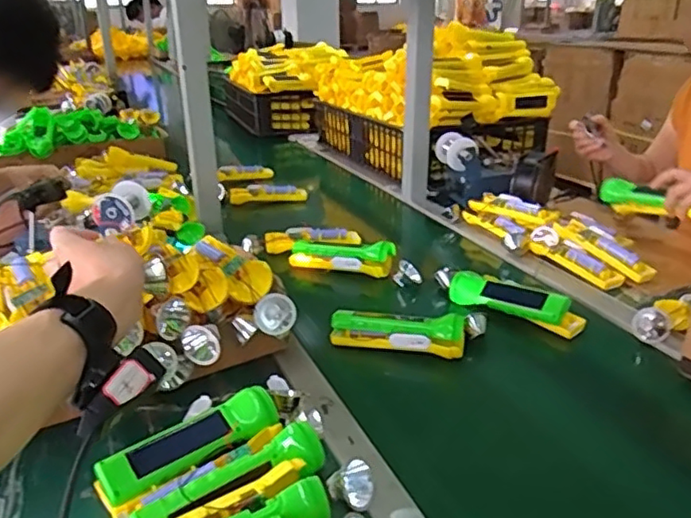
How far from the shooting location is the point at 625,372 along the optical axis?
784 mm

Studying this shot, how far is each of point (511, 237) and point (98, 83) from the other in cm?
195.2

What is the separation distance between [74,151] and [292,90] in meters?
0.682

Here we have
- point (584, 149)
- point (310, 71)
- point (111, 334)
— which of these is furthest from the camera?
point (310, 71)

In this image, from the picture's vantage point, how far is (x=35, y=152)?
135.5 cm

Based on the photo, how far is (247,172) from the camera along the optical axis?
146.9cm

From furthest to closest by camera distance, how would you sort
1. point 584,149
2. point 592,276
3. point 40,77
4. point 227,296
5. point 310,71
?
point 310,71 → point 584,149 → point 40,77 → point 592,276 → point 227,296

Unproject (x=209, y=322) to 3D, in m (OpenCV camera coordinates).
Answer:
(-0.149, 0.070, 0.661)

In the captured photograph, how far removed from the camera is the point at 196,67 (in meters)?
0.998

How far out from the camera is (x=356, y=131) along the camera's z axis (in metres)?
1.517

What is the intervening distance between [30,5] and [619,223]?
111.2 cm

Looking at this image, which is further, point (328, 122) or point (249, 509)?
point (328, 122)

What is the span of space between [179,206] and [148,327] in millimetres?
582

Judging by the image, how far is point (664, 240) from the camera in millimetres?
1069

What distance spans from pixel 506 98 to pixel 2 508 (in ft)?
4.057

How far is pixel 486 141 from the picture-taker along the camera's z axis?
4.490ft

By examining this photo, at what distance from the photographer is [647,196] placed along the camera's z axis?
1.004m

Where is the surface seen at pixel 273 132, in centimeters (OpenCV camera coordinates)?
(-22.4, -39.2, 186.5)

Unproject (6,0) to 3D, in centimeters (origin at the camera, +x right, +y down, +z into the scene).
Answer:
(-56.1, -42.9, 99.8)

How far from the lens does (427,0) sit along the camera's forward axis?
3.746 ft

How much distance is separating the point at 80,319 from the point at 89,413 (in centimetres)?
6.5

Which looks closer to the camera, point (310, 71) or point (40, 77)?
point (40, 77)
